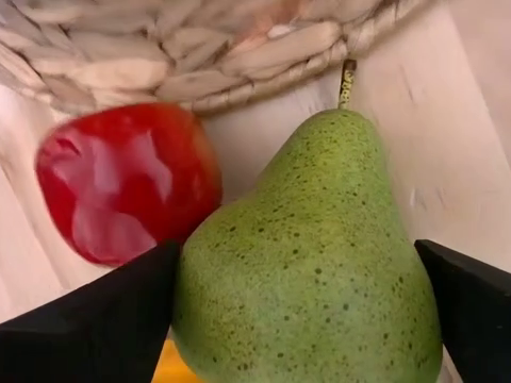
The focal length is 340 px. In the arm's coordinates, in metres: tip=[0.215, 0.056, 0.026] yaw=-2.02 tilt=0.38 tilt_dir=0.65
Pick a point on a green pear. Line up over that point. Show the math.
Green pear: at (310, 267)
Where the gripper would land: (303, 251)
Gap right in the image ~ 0.010 m
Gap up in the image ~ 0.008 m (as if seen from straight overhead; perspective puts the point's pixel below the landing spot)
Image right, in the arm's axes = (cos(yaw), sin(yaw)) = (cos(-2.02), sin(-2.02)) = (-0.434, -0.901)
Image up, in the arm's axes = (-sin(yaw), cos(yaw)) = (0.901, -0.434)
Move = gap right * image right + gap up * image up = 0.010 * (-0.434, -0.901) + 0.008 * (0.901, -0.434) = (0.003, -0.012) m
Target = tip + move = (0.215, 0.056) + (0.003, -0.012) = (0.218, 0.044) m
Distance to move = sqrt(0.003**2 + (-0.012)**2) = 0.012 m
Already lined up (within 0.02 m)? 0.012 < 0.02, so yes
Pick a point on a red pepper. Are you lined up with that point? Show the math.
Red pepper: at (126, 181)
Where the gripper would land: (303, 251)
Gap right in the image ~ -0.057 m
Gap up in the image ~ 0.020 m
Image right, in the arm's axes = (cos(yaw), sin(yaw)) = (cos(-2.02), sin(-2.02)) = (-0.434, -0.901)
Image up, in the arm's axes = (-sin(yaw), cos(yaw)) = (0.901, -0.434)
Move = gap right * image right + gap up * image up = -0.057 * (-0.434, -0.901) + 0.020 * (0.901, -0.434) = (0.043, 0.043) m
Target = tip + move = (0.215, 0.056) + (0.043, 0.043) = (0.258, 0.099) m
Distance to move = sqrt(0.043**2 + 0.043**2) = 0.061 m
Lined up (within 0.02 m)? 0.061 >= 0.02, so no
